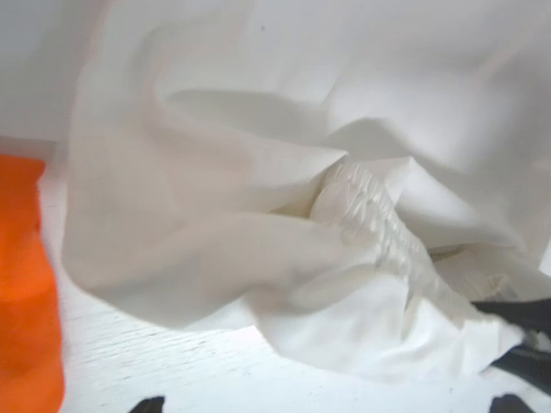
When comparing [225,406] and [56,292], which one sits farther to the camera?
[225,406]

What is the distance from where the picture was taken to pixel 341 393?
233mm

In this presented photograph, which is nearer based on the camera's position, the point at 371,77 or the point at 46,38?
the point at 46,38

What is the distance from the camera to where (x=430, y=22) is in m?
0.21

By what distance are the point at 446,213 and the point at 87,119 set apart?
0.581 feet

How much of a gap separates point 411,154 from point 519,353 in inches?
4.06

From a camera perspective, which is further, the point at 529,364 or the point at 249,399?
the point at 249,399

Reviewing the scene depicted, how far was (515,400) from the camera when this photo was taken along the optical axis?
0.274 ft

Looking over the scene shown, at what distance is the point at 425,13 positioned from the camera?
20.4cm

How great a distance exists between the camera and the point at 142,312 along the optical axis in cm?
18.0

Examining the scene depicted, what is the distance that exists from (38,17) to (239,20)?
7.2 cm

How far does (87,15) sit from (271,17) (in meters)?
0.07

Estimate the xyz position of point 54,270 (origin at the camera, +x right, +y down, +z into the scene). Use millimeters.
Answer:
(-84, 23, 180)

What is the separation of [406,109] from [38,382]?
0.635 ft

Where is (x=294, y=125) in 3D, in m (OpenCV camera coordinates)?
(0.010, -0.036, 0.195)

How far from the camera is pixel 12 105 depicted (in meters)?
0.16

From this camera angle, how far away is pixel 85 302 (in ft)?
0.61

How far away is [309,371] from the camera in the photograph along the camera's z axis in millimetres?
224

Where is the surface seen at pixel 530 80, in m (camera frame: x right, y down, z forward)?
(0.159, -0.074, 0.235)

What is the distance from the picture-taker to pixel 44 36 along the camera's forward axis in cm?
16.3

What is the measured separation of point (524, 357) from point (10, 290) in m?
0.20
